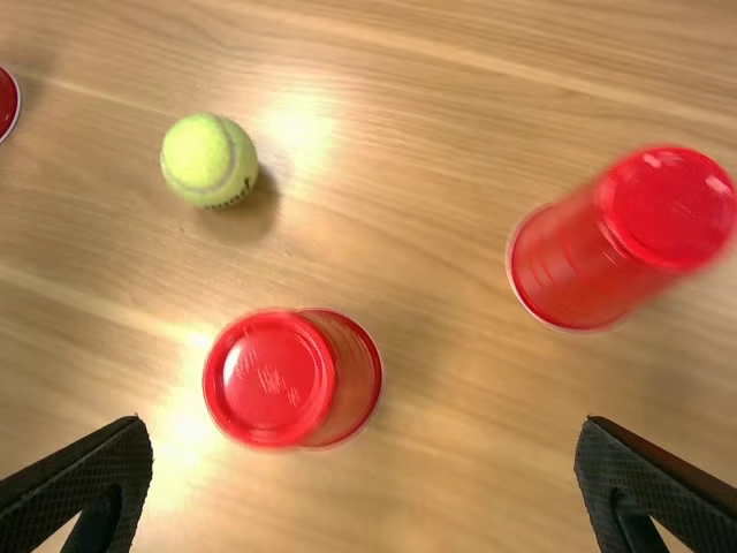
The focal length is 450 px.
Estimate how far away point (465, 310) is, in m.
0.31
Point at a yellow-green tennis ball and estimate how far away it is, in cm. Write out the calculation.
Pixel: (209, 154)
Opposite edges: (161, 160), (257, 160)
Apparent span = 257 - 161 = 96 px
Actual span ≈ 6.2 cm
Distance from the camera = focal length · actual span / apparent span = 450 · 6.2 / 96 = 29.1 cm
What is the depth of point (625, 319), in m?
0.30
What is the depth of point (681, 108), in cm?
33.2
